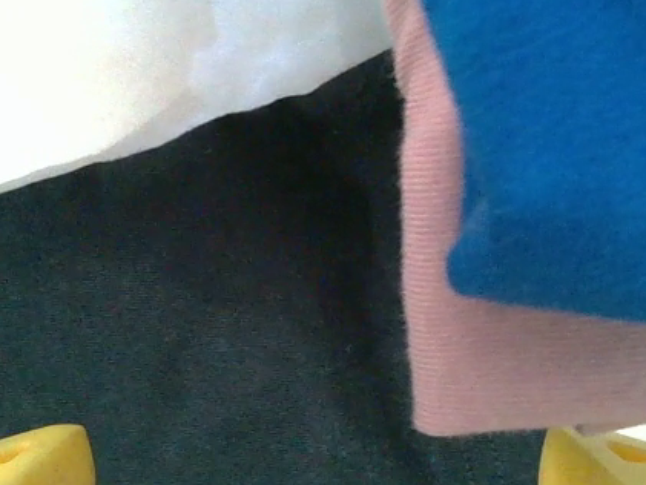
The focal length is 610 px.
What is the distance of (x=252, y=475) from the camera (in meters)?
0.135

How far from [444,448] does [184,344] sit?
6.1cm

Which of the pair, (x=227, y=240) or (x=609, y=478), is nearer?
(x=609, y=478)

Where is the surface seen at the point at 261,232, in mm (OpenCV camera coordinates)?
(-13, -2, 126)

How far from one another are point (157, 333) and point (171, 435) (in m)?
0.023

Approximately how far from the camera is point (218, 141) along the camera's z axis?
12.3 cm

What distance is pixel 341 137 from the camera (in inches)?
4.81

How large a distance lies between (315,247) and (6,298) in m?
0.067

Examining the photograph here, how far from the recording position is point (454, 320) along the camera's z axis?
0.222 ft

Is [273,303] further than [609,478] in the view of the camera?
Yes

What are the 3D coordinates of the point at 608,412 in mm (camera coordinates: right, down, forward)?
(32, 19, 67)

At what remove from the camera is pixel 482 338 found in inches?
2.65

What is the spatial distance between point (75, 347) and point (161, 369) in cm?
1.9

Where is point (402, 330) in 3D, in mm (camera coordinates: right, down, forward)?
(17, 19, 129)

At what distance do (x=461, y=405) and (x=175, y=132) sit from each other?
0.269 ft

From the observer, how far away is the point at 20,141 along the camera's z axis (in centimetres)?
12.4

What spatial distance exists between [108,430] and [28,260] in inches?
1.62

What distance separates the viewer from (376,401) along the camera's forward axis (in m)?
0.132

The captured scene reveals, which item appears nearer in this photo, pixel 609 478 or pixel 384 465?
pixel 609 478

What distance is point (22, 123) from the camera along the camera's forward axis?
123mm

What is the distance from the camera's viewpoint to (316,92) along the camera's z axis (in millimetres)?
122
